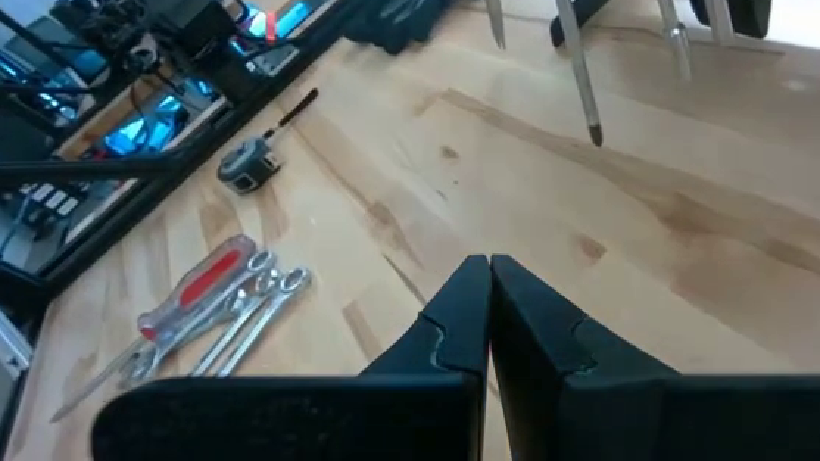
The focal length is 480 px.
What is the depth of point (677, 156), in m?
0.252
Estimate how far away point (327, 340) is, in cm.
29.9
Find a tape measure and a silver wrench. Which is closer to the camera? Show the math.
Tape measure: pixel (251, 164), depth ≈ 47.0 cm
Silver wrench: pixel (293, 283), depth ≈ 34.8 cm
Comparison: 34.8 < 47.0
Closer to the camera: silver wrench
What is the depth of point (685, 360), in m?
0.191
